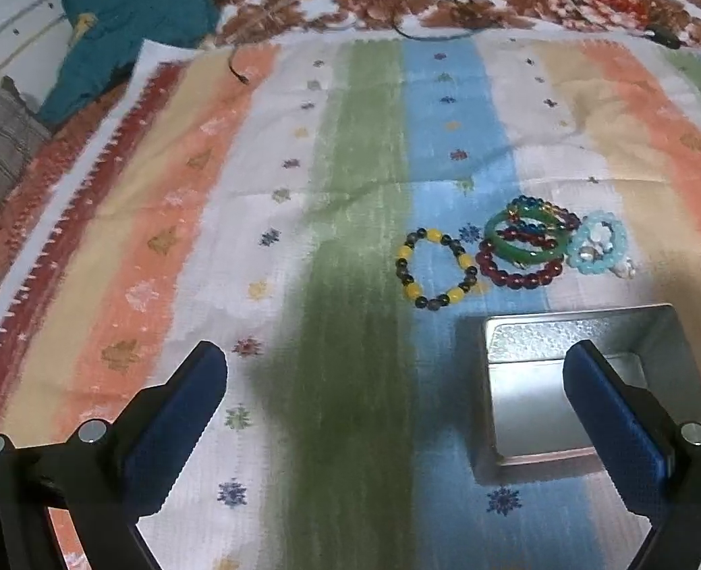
**Which has the larger distance to the camera, the spot at <422, 405> or the striped cloth at <173, 218>? Return JSON.**
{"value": "striped cloth at <173, 218>"}

**How far does the spot at <167, 375> lie from the point of view of this shot (metres)? Return JSON.**
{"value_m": 0.324}

**What depth would a depth sensor at the camera report for the spot at <67, 412> (metres)? Return JSON.**
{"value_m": 0.307}

**Report the depth difference of the spot at <133, 182> with respect to the spot at <432, 383>. Report lengths in metres. Return JSON.**
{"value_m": 0.201}

**how far between the striped cloth at <173, 218> and the spot at <167, 375>
Report lengths in metres. Return JSON.**
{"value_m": 0.192}

**I want to know how far the spot at <265, 311> is from the camera. Report lengths in metres. Return JSON.**
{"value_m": 0.348}

